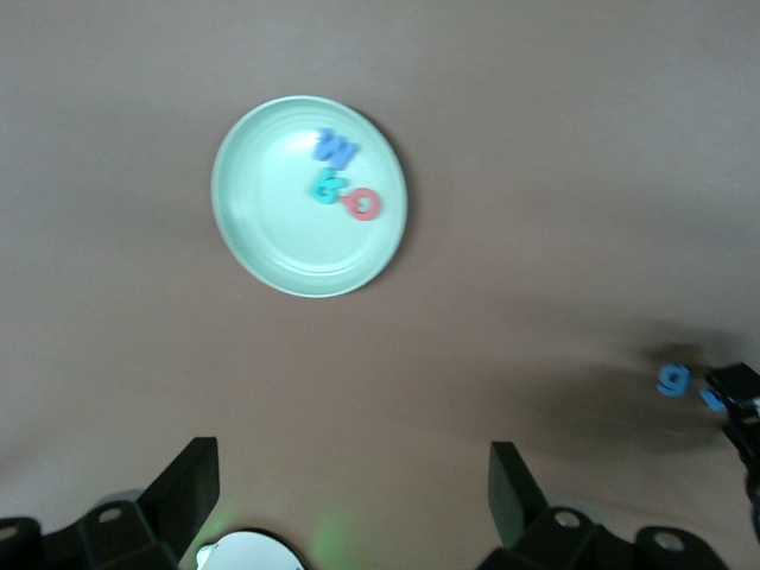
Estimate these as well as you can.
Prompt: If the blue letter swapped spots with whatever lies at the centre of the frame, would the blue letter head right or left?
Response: Left

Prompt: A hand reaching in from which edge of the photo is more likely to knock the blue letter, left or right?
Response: Right

